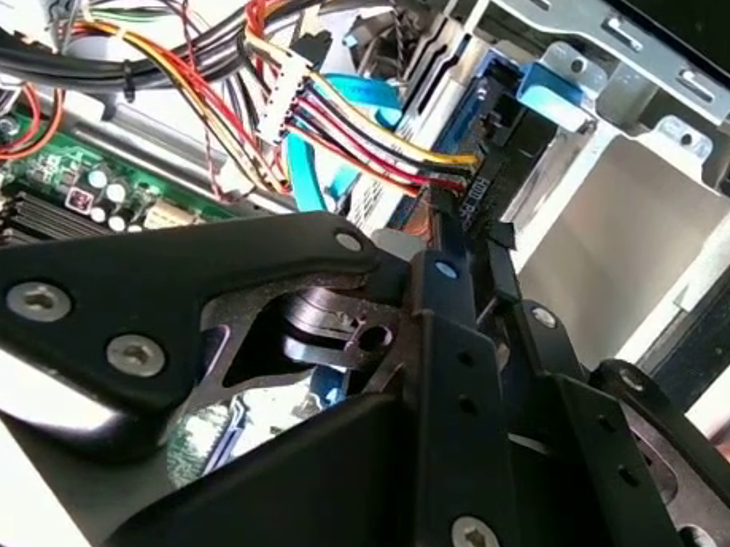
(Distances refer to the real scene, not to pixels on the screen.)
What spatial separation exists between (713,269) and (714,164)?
2.8cm

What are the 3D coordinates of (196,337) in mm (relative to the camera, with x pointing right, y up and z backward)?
(-20, -8, -78)

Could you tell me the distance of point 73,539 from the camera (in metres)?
0.065

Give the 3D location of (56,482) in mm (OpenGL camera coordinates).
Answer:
(-32, -22, -67)

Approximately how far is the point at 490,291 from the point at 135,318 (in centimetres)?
7.6

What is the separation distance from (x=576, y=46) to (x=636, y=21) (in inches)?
0.62

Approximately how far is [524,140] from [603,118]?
2.1cm

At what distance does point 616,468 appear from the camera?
8.3 cm

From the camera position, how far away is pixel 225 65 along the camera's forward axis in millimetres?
251

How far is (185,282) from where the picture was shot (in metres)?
0.086

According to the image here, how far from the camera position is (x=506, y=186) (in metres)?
0.168

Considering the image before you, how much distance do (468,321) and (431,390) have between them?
1.04 inches

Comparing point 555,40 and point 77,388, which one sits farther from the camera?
point 555,40

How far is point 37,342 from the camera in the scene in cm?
6.9

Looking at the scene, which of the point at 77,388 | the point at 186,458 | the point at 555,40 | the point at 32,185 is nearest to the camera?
the point at 77,388

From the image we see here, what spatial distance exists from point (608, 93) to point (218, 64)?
0.500 feet

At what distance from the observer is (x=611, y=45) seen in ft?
0.450

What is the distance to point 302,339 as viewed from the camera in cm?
11.4

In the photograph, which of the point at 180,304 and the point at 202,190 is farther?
the point at 202,190

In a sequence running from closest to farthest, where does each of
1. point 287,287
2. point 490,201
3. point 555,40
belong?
point 287,287 → point 555,40 → point 490,201

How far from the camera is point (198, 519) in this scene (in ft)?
0.205

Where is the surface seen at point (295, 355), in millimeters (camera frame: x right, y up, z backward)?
(-12, -15, -115)
